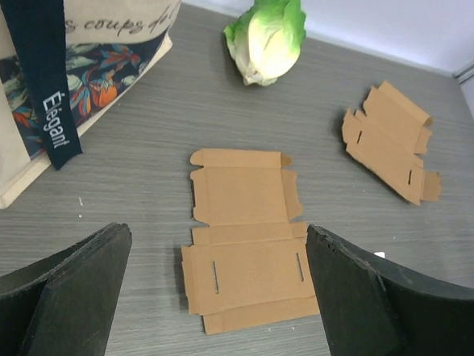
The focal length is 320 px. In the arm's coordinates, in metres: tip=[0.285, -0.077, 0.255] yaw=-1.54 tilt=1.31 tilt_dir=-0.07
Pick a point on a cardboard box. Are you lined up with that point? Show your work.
Cardboard box: at (247, 276)
Going straight down, the gripper lands at: (143, 289)
Offset right in the image ≈ 0.130 m
Offset up in the image ≈ 0.021 m
Image right, in the arm's axes = (cos(yaw), sin(yaw)) = (cos(-1.54), sin(-1.54)) = (0.031, -1.000)
Image up, in the arm's axes = (-sin(yaw), cos(yaw)) = (1.000, 0.031)
Move = offset right · image right + offset up · image up = 0.130 · (0.031, -1.000) + 0.021 · (1.000, 0.031) = (0.025, -0.129) m
New position = tip + move = (0.285, -0.077) + (0.025, -0.129) = (0.310, -0.206) m
Distance to move = √(0.025² + (-0.129)²) = 0.131 m
Lined up (within 0.02 m)? 0.131 ≥ 0.02, so no
